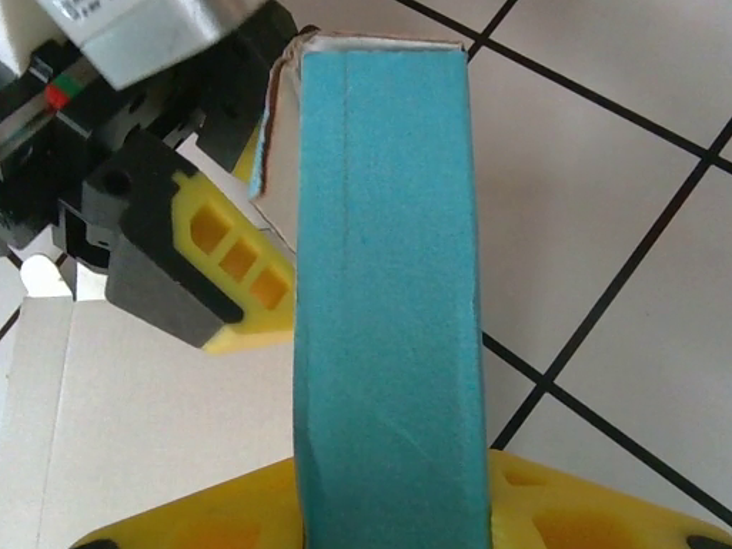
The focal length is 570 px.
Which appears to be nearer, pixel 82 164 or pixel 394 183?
pixel 394 183

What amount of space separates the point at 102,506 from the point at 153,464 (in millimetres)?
27

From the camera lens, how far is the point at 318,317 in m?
0.075

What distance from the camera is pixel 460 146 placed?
8.2 cm

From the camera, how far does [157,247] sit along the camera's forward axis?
134mm

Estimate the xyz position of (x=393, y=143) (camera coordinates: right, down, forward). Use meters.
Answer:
(0.004, -0.019, 0.082)

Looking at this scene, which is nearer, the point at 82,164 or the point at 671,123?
the point at 82,164

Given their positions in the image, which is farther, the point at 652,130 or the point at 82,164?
the point at 652,130

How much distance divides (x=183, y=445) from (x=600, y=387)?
6.17 inches

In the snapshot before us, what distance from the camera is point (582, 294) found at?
19.6cm

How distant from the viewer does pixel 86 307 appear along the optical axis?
25.0cm

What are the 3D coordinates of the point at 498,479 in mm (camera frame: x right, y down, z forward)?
(18, 28, 75)

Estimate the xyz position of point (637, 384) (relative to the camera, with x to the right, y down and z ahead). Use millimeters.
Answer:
(90, 37, 184)

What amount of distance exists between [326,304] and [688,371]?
15.6 cm

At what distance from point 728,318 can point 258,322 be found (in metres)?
0.152

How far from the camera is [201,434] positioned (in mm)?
221

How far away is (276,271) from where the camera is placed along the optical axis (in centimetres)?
15.4

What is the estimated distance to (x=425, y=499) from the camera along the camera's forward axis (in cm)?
6.8

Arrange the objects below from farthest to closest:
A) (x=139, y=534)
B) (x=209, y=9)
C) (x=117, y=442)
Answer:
(x=117, y=442) > (x=209, y=9) > (x=139, y=534)

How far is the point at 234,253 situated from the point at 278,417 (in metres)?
0.090

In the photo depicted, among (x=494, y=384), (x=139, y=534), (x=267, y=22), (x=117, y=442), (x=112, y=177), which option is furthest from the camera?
(x=117, y=442)

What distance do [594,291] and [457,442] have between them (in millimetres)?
143

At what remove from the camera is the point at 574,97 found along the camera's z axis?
0.705 feet
